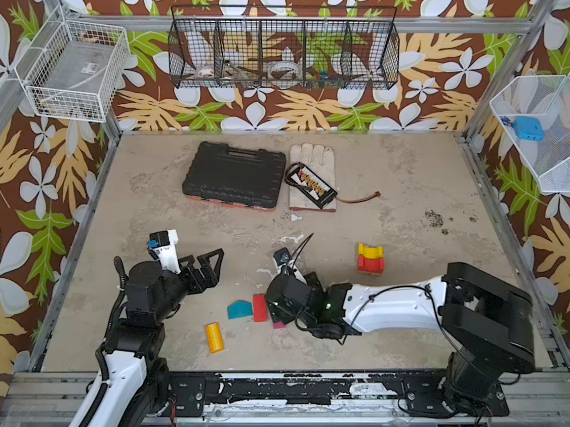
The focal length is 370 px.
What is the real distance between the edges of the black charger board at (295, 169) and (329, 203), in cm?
13.8
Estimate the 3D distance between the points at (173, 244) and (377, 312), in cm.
41.6
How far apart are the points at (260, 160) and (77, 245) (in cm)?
56.3
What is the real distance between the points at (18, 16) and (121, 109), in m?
0.421
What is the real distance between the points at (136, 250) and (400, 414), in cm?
70.7
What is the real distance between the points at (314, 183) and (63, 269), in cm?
70.9
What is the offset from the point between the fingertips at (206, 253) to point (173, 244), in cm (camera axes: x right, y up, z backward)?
-5.3, 3.8, 8.3
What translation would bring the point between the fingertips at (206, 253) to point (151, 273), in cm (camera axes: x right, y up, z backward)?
-6.4, 0.6, 18.6
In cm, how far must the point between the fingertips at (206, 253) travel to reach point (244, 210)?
21.5
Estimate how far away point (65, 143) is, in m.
0.983
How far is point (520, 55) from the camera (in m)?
1.017
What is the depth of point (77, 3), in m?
0.921
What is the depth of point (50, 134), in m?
0.917
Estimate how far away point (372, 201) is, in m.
1.068
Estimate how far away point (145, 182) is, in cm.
110.1
